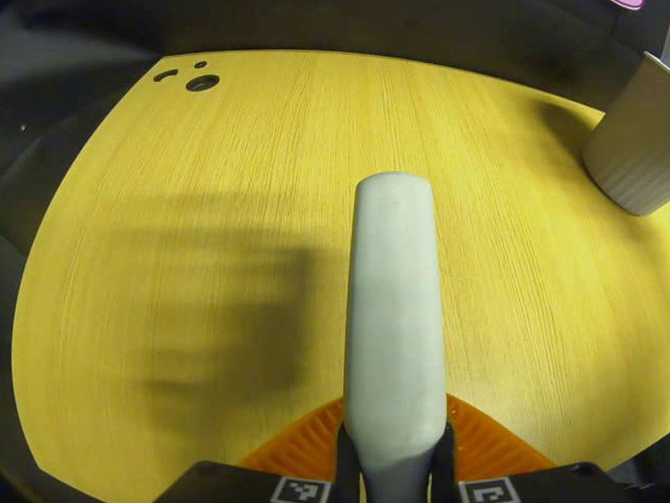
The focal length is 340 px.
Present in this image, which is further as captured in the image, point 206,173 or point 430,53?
point 430,53

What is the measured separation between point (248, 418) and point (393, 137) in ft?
1.254

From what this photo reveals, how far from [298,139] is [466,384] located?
349 millimetres

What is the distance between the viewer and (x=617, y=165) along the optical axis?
1.116 feet

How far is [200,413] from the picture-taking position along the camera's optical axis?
22.3 cm

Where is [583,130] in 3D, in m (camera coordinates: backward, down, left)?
(-0.473, -0.275, -0.477)

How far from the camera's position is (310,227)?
12.43 inches

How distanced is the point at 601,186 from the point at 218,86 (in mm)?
625

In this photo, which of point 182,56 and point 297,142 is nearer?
point 297,142

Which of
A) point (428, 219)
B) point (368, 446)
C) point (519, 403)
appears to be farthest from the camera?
point (519, 403)

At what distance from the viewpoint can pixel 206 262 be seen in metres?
0.291

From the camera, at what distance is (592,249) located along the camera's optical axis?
329 mm

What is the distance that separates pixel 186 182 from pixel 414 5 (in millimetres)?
447

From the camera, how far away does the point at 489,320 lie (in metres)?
0.278

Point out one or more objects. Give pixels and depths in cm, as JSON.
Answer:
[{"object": "desktop", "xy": [557, 304], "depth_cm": 28.9}, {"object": "broom", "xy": [394, 304], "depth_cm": 11.6}]

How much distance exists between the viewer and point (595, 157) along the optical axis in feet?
1.256

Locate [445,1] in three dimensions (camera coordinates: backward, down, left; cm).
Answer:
(-35.2, -44.5, -14.7)

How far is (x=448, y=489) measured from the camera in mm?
65
